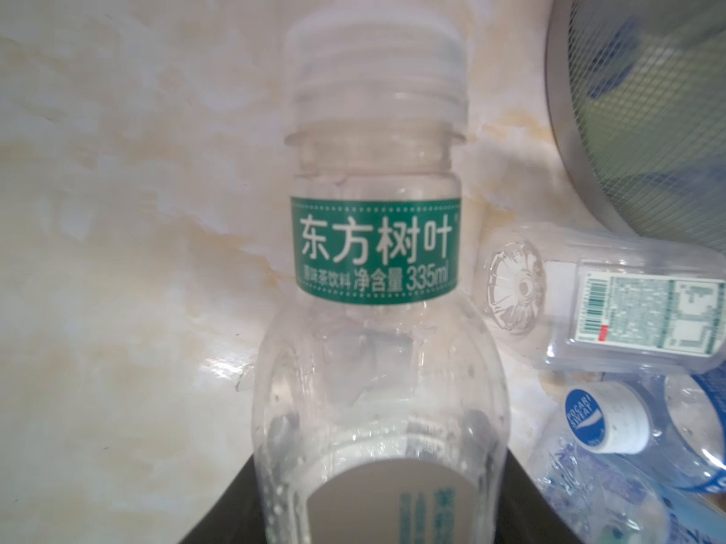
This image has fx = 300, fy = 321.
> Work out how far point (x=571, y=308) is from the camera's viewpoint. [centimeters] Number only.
11
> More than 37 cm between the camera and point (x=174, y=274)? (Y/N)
N.
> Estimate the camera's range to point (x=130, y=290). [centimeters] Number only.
15
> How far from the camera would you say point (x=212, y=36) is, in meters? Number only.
0.14
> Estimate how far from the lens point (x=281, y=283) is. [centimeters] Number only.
15
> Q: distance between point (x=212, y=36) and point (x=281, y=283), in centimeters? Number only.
11
